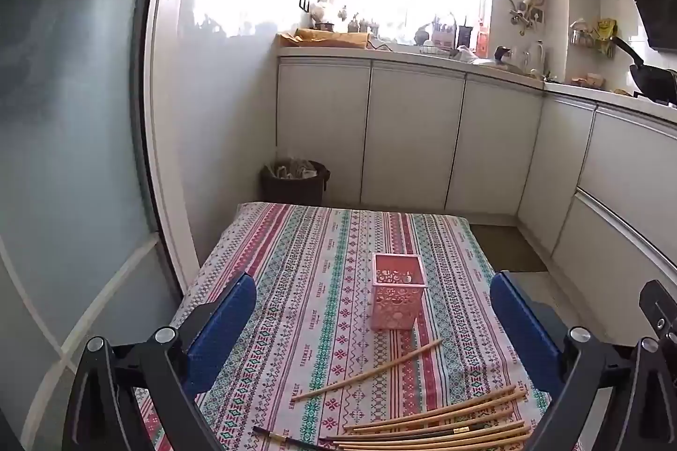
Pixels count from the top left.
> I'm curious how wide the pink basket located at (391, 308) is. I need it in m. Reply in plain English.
The pink basket located at (391, 308) is approximately 0.070 m in width.
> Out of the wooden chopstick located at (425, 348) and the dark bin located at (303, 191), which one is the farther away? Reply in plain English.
Of the two, the wooden chopstick located at (425, 348) and the dark bin located at (303, 191), the farther is the dark bin.
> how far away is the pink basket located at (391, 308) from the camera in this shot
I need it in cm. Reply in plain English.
The pink basket located at (391, 308) has a depth from the camera of 39.0 cm.
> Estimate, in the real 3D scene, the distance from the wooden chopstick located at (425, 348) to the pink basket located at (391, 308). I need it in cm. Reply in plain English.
distance from the wooden chopstick located at (425, 348) to the pink basket located at (391, 308) is roughly 8.0 cm
